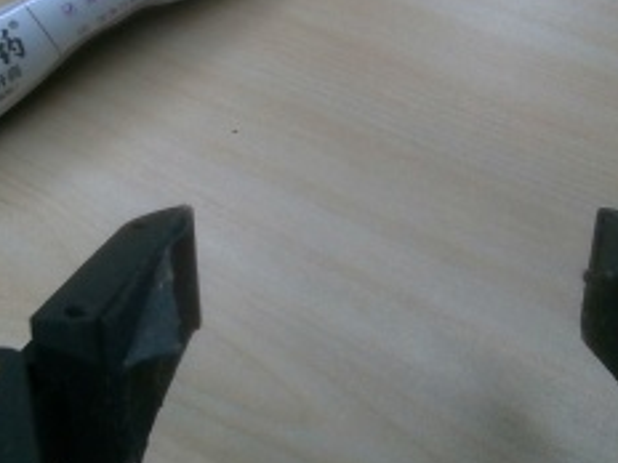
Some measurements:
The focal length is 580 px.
Along the camera's viewing axis, point 608,256 is 0.089m out.
Point 59,150 lies at a distance from point 97,331 of about 0.121m.
The range from the camera to point 342,312 is 0.140m.
Between point 115,155 and point 326,331, the one lying at greater depth is point 115,155.
Comparing point 59,150 and point 97,331, the more distant object is point 59,150.
Seen from the camera, point 616,160 lies at a depth of 0.154m.
The distance from point 608,256 to point 326,331 is 0.068m.
The Euclidean distance from point 115,155 to point 616,160 measures 0.140m.
